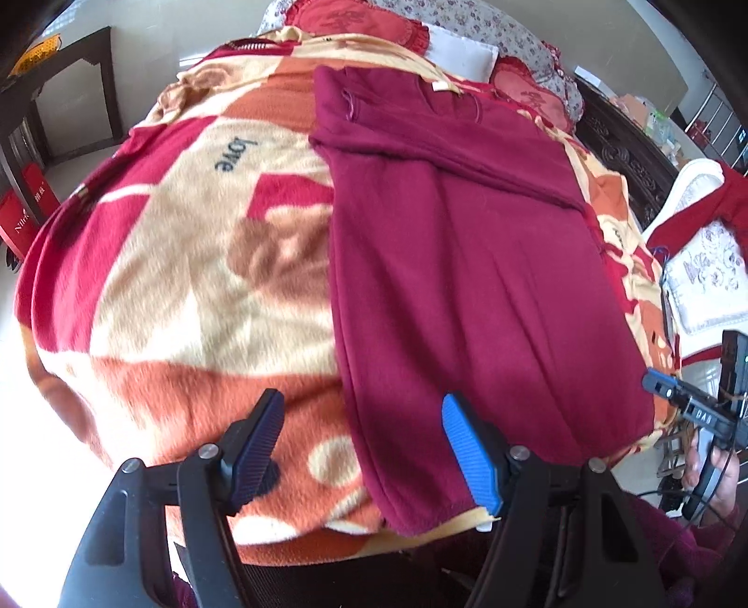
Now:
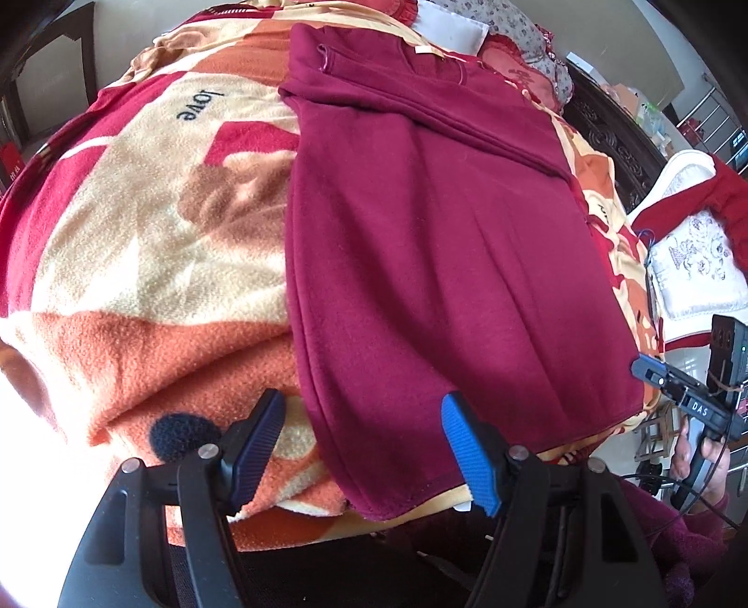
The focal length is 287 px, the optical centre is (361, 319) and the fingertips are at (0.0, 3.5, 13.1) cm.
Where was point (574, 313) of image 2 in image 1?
[587, 347]
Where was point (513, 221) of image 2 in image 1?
[530, 263]
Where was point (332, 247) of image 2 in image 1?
[372, 308]
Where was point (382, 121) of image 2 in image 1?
[407, 169]
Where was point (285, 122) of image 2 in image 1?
[318, 174]
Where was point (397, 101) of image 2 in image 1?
[420, 148]
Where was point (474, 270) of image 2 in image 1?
[495, 317]
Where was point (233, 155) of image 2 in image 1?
[273, 209]
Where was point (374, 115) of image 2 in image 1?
[400, 163]
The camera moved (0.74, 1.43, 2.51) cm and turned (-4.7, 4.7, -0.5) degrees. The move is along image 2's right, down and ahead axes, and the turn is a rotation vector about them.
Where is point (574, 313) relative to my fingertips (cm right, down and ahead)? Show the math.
Match in image 1: (587, 347)
Lens distortion: too large to triangulate
Estimated depth ~ 20.5 cm
Right of the camera ~ 19.1 cm
Down from the camera ~ -0.6 cm
From the fingertips = (right, down, depth) - fingertips = (19.1, -0.6, 20.5) - (0.0, 3.5, 13.1) = (19.1, -4.1, 7.4) cm
Between the fingers? no
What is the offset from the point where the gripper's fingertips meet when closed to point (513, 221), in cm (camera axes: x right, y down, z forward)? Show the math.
Match in image 1: (530, 263)
Lens distortion: too large to triangulate
Estimated depth ~ 21.6 cm
Right of the camera ~ 13.4 cm
Down from the camera ~ -8.7 cm
From the fingertips = (right, down, depth) - fingertips = (13.4, -8.7, 21.6) - (0.0, 3.5, 13.1) = (13.4, -12.2, 8.5) cm
Between the fingers? no
